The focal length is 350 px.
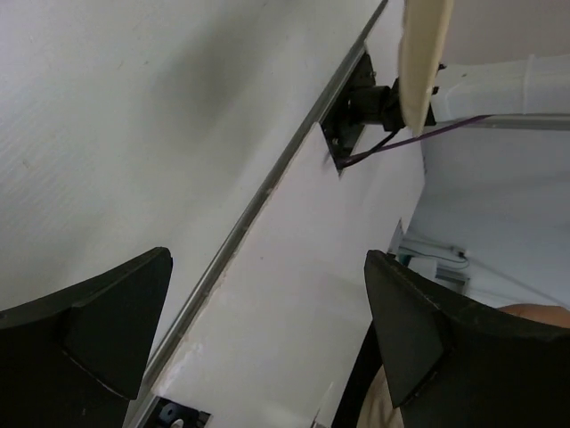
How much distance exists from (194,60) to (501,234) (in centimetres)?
191.5

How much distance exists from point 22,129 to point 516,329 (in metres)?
0.282

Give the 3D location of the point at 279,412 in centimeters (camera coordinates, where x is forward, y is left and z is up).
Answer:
(58.9, -0.2, -33.0)

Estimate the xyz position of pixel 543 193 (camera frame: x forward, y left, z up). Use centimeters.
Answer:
(96.6, -74.2, 6.6)

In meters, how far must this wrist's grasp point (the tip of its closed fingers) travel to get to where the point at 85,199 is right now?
0.192

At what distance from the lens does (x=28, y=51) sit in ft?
0.736

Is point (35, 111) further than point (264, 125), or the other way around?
point (264, 125)

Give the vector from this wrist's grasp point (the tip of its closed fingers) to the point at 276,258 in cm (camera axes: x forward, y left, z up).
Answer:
(34.4, -0.3, -4.0)

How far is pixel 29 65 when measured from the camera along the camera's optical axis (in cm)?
22.7

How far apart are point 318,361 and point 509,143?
2.283 ft

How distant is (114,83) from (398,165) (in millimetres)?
726

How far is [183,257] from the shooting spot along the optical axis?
0.362 m

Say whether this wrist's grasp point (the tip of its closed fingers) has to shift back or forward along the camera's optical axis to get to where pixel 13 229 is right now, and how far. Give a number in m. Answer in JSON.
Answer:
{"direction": "forward", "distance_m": 0.086}

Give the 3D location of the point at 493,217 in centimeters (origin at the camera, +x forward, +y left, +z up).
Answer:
(115.9, -72.1, 0.1)

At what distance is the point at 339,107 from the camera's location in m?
0.554

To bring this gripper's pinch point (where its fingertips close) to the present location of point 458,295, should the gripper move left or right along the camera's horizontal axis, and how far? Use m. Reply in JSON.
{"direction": "right", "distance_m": 0.054}

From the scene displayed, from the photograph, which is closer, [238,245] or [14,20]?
[14,20]

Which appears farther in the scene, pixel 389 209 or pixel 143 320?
pixel 389 209

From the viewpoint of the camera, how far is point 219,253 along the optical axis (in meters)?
0.407

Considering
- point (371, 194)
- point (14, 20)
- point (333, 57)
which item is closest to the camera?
point (14, 20)

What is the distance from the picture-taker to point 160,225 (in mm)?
333

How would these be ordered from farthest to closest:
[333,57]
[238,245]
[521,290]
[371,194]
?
[521,290] → [371,194] → [333,57] → [238,245]

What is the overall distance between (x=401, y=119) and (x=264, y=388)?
45.1cm

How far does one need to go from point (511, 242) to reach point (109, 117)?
6.695 ft

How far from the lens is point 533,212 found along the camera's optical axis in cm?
106.1

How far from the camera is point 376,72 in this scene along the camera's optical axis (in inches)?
25.52

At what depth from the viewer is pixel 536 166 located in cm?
88.1
